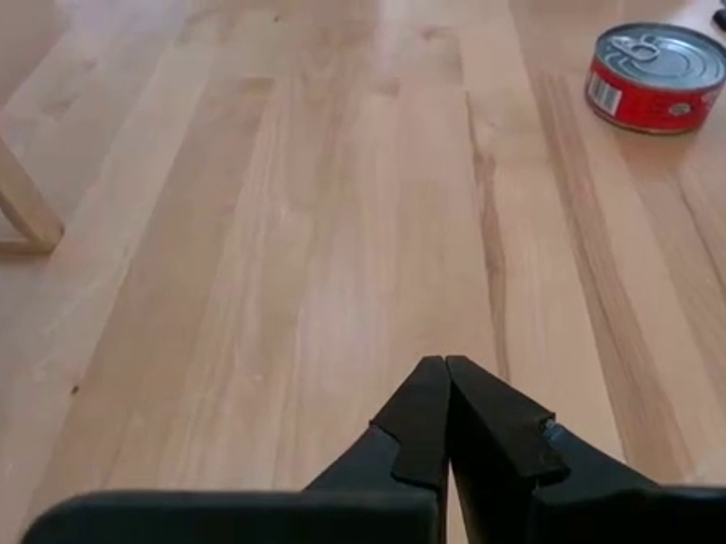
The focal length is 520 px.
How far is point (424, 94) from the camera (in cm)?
36.9
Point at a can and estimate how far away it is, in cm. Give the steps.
Location: (662, 65)
Endpoints: (593, 62), (718, 93)
Size in the image = sqrt((718 - 593)**2 + (93 - 62)**2) = 129 px
Physical size ~ 7.8 cm
Distance = focal length * physical size / size in the image = 520 * 7.8 / 129 = 31.4 cm
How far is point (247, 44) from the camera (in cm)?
41.6
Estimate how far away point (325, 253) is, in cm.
27.8
